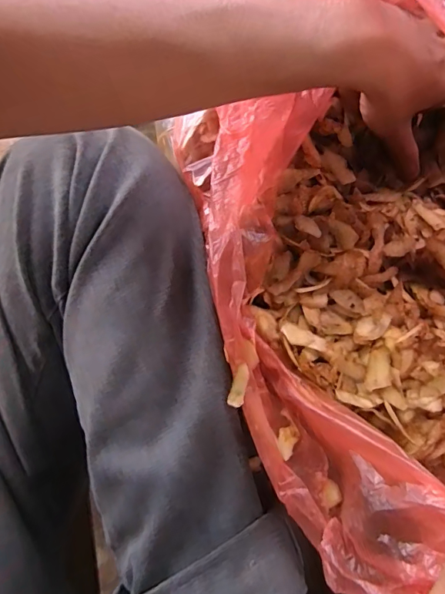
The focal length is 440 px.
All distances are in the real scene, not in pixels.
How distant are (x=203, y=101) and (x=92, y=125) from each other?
0.192 feet

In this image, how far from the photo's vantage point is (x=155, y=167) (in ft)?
0.998

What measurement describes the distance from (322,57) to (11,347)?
27.7 centimetres

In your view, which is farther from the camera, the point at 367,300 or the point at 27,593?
the point at 27,593

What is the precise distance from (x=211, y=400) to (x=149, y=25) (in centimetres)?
20.2

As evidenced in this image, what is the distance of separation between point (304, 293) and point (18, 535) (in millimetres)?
265

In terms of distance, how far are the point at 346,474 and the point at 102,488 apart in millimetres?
153

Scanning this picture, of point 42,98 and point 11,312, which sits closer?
point 42,98

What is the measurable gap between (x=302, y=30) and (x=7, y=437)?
12.93 inches

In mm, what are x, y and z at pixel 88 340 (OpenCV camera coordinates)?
(-82, 25, 298)

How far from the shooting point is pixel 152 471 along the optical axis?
271mm

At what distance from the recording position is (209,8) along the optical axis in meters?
0.195

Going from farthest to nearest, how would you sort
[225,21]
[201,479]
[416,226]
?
[416,226]
[201,479]
[225,21]

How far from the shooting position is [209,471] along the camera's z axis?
0.879ft

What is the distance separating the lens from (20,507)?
0.355 meters

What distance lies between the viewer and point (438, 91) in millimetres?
261

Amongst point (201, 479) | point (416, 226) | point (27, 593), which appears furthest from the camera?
point (27, 593)

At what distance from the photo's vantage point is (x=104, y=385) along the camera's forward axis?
289 mm

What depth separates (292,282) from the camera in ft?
0.940

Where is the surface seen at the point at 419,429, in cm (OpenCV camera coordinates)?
(11.9, 7.7, 25.5)

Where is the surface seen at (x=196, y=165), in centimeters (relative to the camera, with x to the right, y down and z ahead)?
(-1.6, -9.8, 31.6)

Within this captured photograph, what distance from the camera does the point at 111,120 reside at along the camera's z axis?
0.745ft
